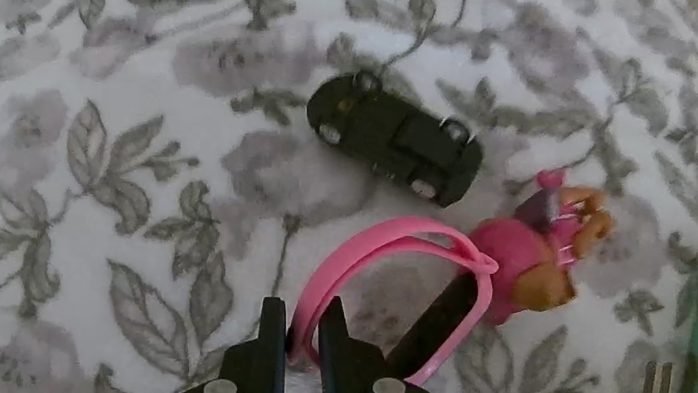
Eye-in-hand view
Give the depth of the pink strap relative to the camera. around 12.1 cm
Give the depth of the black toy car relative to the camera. around 15.7 cm
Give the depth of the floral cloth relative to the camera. around 19.5 cm
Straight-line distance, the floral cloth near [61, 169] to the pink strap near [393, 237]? around 17.2 cm
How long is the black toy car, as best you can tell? around 7.5 cm
